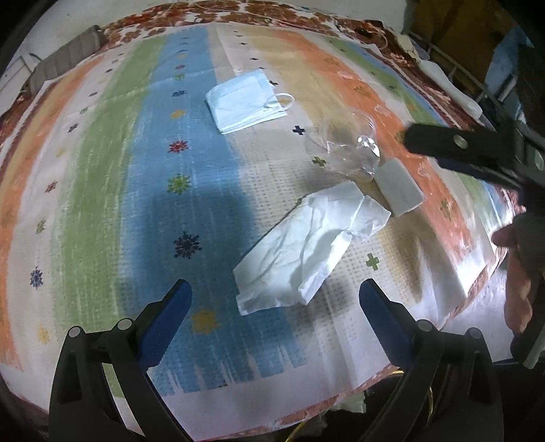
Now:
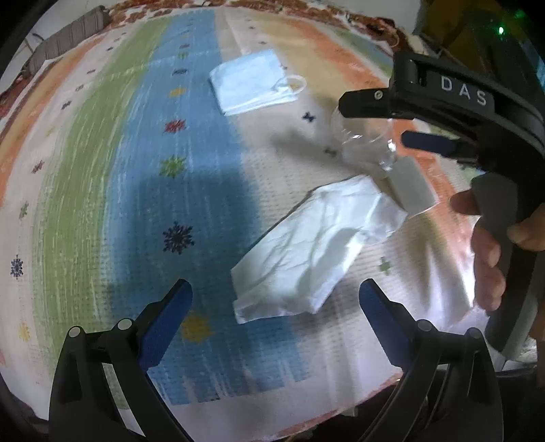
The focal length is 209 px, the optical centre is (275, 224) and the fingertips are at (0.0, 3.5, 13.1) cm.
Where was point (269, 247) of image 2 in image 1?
[265, 249]
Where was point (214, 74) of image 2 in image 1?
[210, 96]
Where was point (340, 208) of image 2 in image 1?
[326, 212]
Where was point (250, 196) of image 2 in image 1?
[248, 206]
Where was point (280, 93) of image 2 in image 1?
[272, 110]
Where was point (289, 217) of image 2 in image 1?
[282, 222]
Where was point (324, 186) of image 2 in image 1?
[312, 194]
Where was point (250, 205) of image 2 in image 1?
[248, 214]
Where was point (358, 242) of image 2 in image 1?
[344, 240]
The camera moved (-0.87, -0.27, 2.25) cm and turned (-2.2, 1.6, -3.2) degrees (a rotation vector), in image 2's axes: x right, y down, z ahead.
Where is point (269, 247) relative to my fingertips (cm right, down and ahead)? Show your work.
In image 1: (265, 249)
Lens distortion: small
Without the rotation = (265, 249) rotated by (2.2, -1.6, 3.2) degrees = (258, 240)
Disparity in x = 258 - 269 = -11 px
Pixels from centre = 258 - 275 = -17 px
Depth = (focal length * move right - pixels from centre * move ahead) / disparity = (209 * (-0.87) - (-17) * 2.25) / (-11) = (-181.83 - (-38.25)) / (-11) = -143.58 / (-11) = 13.1 cm
Right of the camera = (x - centre x) * depth / focal length = (269 - 275) * 13.1 / 209 = -0.4 cm
Down from the camera = (y - centre y) * depth / focal length = (247 - 224) * 13.1 / 209 = 1.4 cm
Offset = (right, down, depth) - fingertips = (-0.4, 1.4, 13.1) - (0.0, 3.5, 13.1) = (-0.4, -2.1, 0.0) cm
Between the fingers? no
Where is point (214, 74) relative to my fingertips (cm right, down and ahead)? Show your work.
In image 1: (210, 96)
Lens distortion: too large to triangulate
Depth ~ 18.0 cm
Right of the camera ~ -6.7 cm
Down from the camera ~ -16.6 cm
Offset = (right, down, depth) - fingertips = (-6.7, -16.6, 18.0) - (0.0, 3.5, 13.1) = (-6.7, -20.1, 4.9) cm
Between the fingers? no
